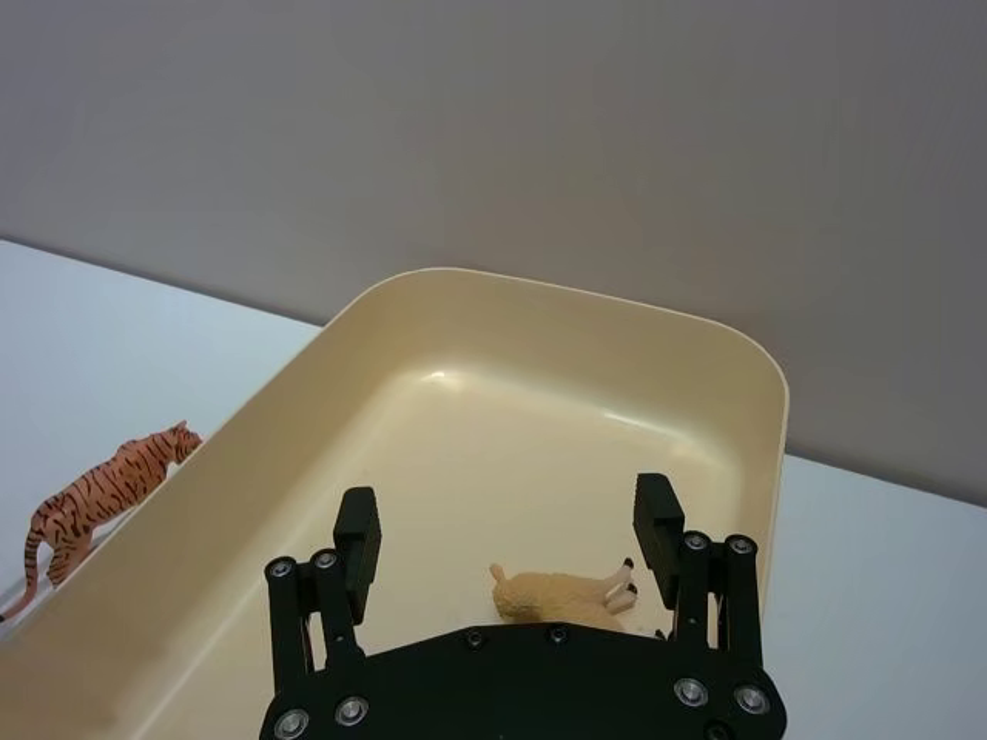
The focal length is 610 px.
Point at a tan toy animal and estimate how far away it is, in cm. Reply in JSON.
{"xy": [529, 597], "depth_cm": 28.2}
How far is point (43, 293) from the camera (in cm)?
53.6
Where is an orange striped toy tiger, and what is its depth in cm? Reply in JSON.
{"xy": [121, 481], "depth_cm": 32.4}
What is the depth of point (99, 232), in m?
0.53
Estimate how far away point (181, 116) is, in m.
0.39
